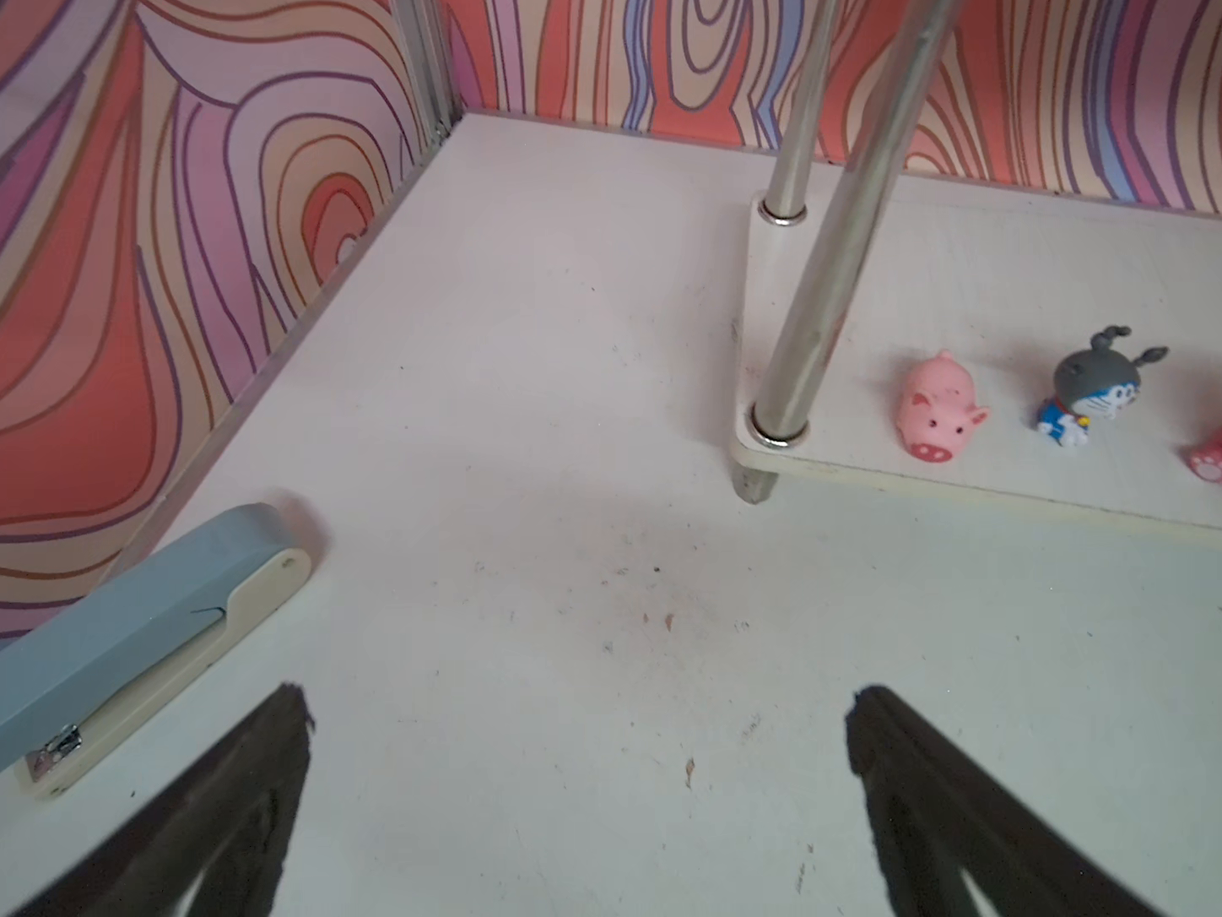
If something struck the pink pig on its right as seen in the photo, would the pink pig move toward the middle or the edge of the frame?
the middle
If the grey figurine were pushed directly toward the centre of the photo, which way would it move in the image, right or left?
left
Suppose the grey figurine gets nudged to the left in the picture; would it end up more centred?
yes
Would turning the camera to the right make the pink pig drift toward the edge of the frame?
no
